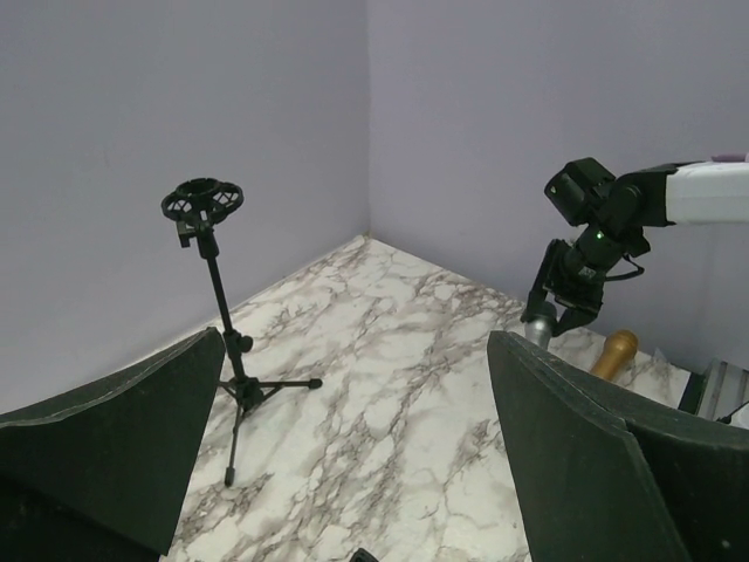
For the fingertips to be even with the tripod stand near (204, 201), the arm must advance 32.6 cm.
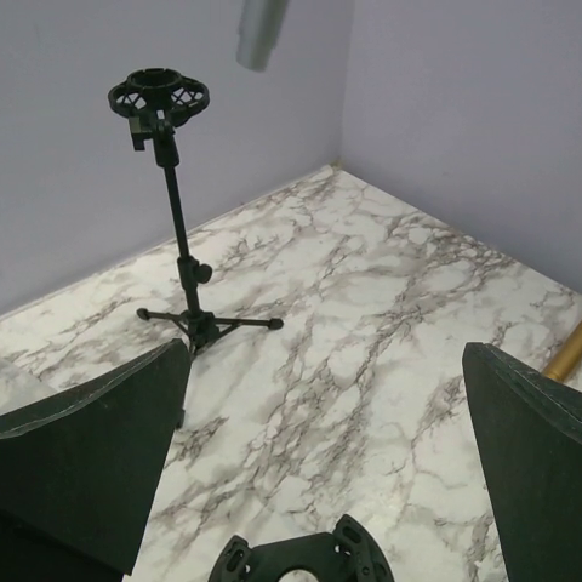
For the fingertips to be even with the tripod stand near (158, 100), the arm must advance 33.7 cm.
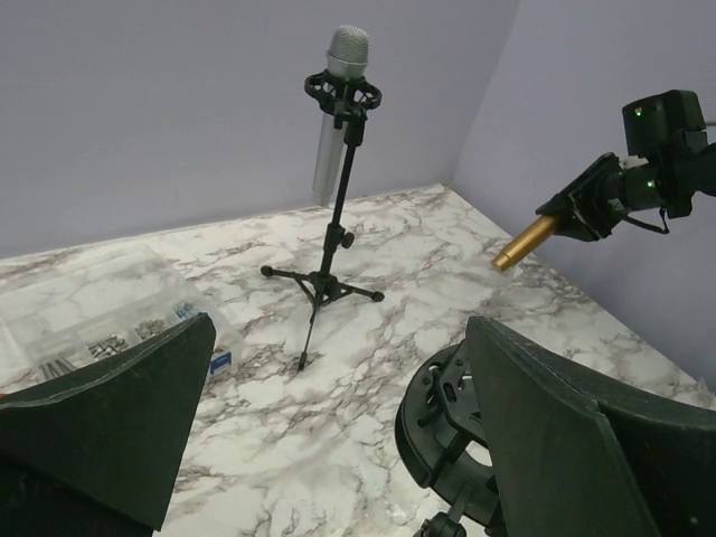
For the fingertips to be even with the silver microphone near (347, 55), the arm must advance 42.1 cm.
